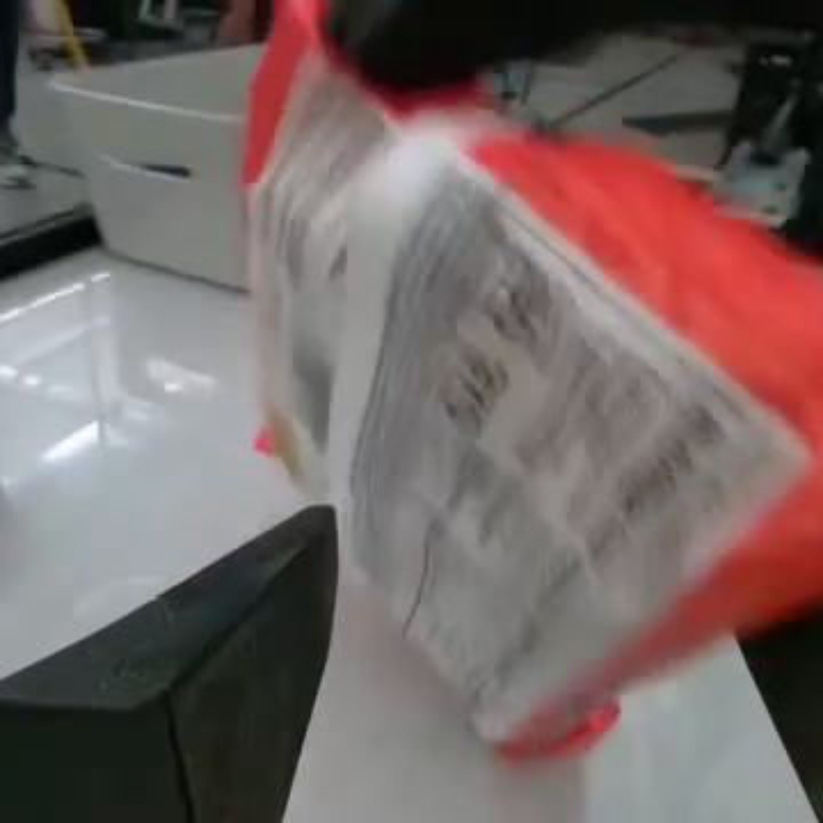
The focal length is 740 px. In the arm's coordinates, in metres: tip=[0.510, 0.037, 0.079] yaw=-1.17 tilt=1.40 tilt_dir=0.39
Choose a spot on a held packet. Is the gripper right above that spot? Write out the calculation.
Held packet: at (572, 412)
Spot straight below the gripper: (531, 547)
Gap right in the picture ~ 0.000 m
Gap up in the picture ~ -0.013 m (measured parallel to the ground, though from here the point appears above the landing spot)
Picture right, in the arm's axes = (cos(yaw), sin(yaw)) = (cos(-1.17), sin(-1.17)) = (0.390, -0.921)
Picture up, in the arm's axes = (-sin(yaw), cos(yaw)) = (0.921, 0.390)
Move = gap right * picture right + gap up * picture up = 0.000 * (0.390, -0.921) + (-0.013) * (0.921, 0.390) = (-0.012, -0.005) m
New position = tip + move = (0.510, 0.037) + (-0.012, -0.005) = (0.498, 0.032) m
Distance to move = sqrt((-0.012)**2 + (-0.005)**2) = 0.013 m
Lined up (within 0.02 m)? 0.013 < 0.02, so yes
